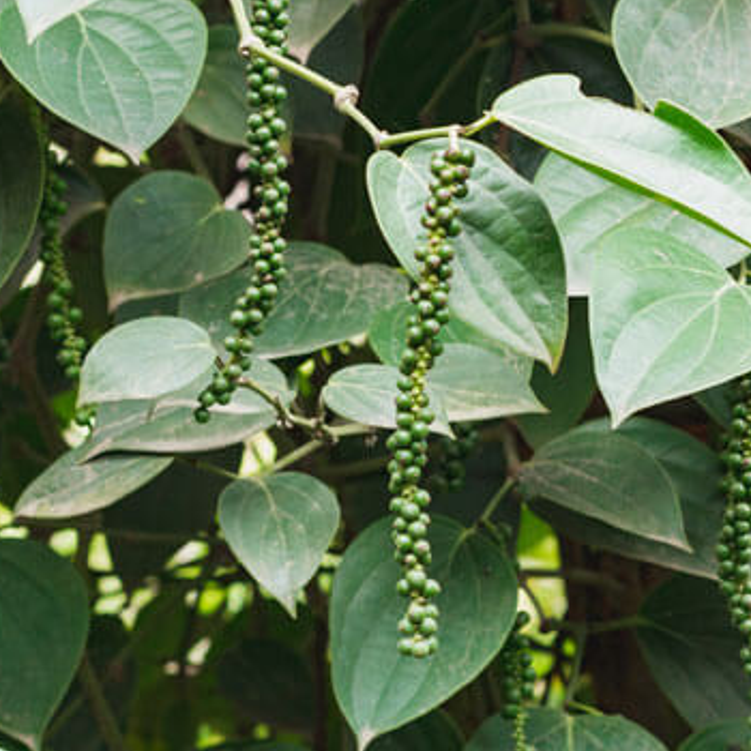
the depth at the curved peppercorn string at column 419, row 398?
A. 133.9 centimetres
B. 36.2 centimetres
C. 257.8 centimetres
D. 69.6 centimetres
D
